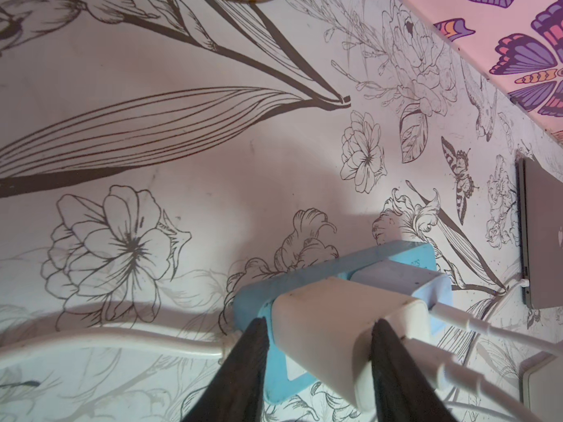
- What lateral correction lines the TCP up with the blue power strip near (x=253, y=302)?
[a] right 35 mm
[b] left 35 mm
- b
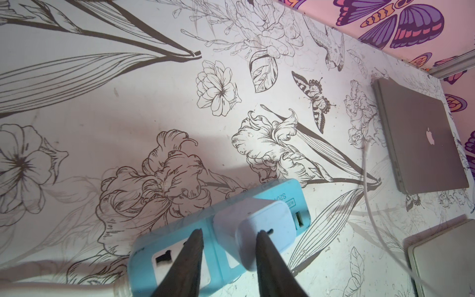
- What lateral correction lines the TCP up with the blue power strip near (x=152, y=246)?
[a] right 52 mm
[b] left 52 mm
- b
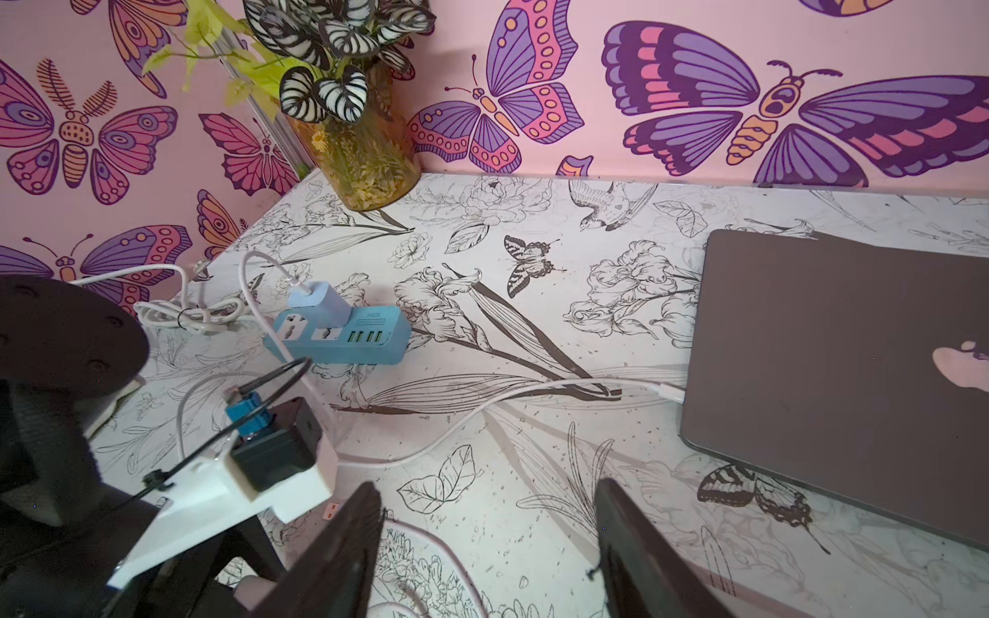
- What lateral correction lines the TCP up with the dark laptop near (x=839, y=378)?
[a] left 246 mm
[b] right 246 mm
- b
